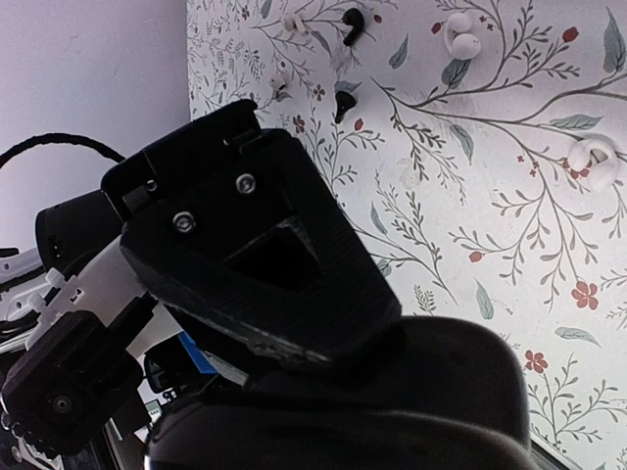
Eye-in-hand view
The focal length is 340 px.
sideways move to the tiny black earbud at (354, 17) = Right 1 inch
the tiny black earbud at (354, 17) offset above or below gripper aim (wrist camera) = Up 6 inches
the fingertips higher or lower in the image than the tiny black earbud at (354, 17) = Lower
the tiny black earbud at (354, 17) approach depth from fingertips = 8 inches
